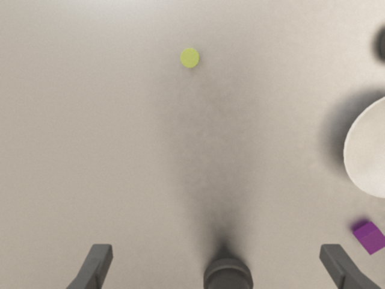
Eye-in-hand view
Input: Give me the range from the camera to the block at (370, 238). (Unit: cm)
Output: Approximately 46.5 cm.
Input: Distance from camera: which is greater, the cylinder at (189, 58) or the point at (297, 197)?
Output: The point at (297, 197).
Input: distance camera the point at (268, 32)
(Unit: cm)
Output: Approximately 39.1 cm.
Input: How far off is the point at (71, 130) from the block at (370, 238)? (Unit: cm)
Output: Approximately 51.5 cm.
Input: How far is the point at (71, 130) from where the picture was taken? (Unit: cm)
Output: Approximately 44.2 cm.
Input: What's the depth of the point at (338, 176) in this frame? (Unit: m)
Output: Approximately 0.456 m.
